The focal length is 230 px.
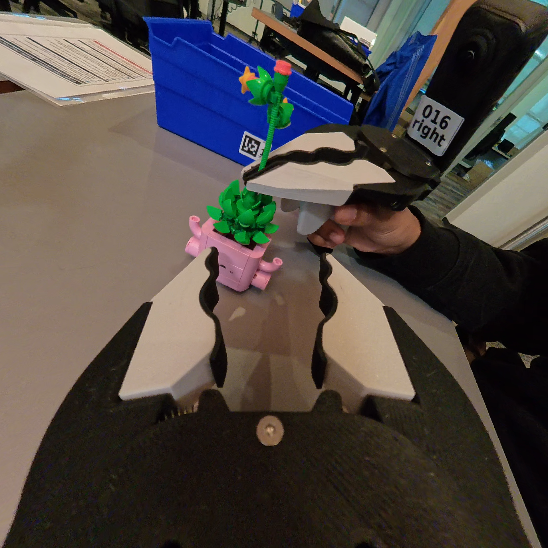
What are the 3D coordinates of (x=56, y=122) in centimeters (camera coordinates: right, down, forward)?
(-23.0, -16.0, 24.3)

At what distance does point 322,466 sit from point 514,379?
0.327 metres

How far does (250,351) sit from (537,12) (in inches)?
9.95

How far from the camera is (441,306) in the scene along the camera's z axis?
0.960 ft

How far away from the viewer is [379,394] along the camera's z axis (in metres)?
0.061

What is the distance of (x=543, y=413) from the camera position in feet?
0.701

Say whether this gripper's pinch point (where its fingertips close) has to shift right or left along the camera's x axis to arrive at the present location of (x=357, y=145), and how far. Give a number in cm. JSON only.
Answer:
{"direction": "right", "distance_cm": 6.5}

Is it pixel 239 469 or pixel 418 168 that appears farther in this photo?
pixel 418 168

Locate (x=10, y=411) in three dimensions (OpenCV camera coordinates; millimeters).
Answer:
(-126, 66, 110)

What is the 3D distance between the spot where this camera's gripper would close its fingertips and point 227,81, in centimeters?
23.8

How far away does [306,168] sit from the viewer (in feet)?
0.449

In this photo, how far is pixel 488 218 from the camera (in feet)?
8.146

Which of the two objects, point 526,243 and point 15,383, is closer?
point 15,383

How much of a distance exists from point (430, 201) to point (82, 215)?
371.2 centimetres

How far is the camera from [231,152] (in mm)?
327

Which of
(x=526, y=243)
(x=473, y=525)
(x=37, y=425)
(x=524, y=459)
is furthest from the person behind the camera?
(x=526, y=243)

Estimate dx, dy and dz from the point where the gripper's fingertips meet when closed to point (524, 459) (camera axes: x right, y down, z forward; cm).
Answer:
(22.5, 18.1, 5.4)

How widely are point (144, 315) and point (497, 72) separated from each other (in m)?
0.230

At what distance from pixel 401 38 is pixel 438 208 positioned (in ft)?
14.555

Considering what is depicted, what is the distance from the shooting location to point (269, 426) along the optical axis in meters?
0.052

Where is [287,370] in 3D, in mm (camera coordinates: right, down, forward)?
(10, 74, 177)

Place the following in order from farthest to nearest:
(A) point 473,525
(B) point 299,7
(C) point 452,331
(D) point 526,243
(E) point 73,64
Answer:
(D) point 526,243, (B) point 299,7, (E) point 73,64, (C) point 452,331, (A) point 473,525

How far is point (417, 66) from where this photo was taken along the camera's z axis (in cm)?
147.1

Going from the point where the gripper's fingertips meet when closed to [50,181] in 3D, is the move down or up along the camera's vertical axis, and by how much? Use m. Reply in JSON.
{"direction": "up", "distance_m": 0.064}

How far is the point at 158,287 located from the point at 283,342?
108mm

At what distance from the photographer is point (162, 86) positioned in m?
0.277

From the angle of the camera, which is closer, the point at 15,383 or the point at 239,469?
the point at 239,469
